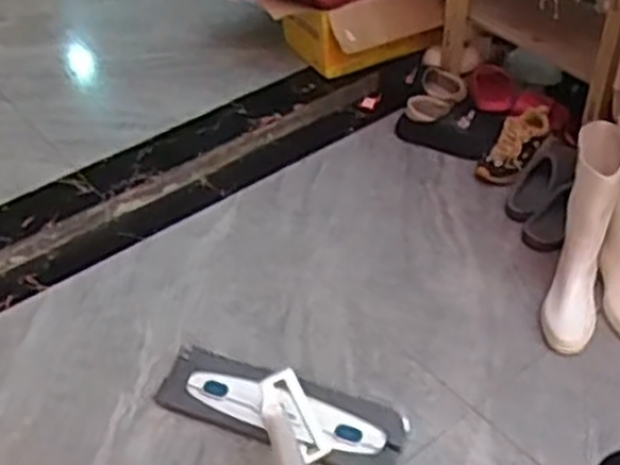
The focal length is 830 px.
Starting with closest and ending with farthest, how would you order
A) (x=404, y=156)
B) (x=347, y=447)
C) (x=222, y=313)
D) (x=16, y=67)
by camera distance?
(x=347, y=447)
(x=222, y=313)
(x=404, y=156)
(x=16, y=67)

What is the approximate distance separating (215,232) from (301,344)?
37.8 cm

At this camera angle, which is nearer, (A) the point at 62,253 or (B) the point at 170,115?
(A) the point at 62,253

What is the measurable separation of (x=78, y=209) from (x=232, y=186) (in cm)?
35.9

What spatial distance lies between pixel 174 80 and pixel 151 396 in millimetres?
953

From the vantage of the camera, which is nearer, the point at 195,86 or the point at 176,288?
the point at 176,288

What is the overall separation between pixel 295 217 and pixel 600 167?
68.8 centimetres

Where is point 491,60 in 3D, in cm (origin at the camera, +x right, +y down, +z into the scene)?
(50.0, -47.3, 225.8)

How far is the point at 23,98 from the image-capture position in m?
2.211

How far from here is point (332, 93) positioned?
2.218 metres

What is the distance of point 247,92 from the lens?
2.185m

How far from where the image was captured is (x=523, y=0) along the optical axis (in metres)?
2.030

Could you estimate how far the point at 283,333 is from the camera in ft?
5.349

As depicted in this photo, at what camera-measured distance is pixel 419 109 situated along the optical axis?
2.099 meters

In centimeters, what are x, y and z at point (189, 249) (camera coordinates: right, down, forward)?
(-25.9, 3.7, 180.5)

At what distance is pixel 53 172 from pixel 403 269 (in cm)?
87.6

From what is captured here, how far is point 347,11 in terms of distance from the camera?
2080 millimetres

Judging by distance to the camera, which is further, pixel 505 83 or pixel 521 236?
pixel 505 83

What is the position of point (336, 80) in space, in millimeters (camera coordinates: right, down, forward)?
(73, -414, 2252)

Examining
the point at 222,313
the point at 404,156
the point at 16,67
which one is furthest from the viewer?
the point at 16,67

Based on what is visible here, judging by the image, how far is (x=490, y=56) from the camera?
2254 mm

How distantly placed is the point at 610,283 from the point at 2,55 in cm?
176.4

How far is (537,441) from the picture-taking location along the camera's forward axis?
57.53 inches
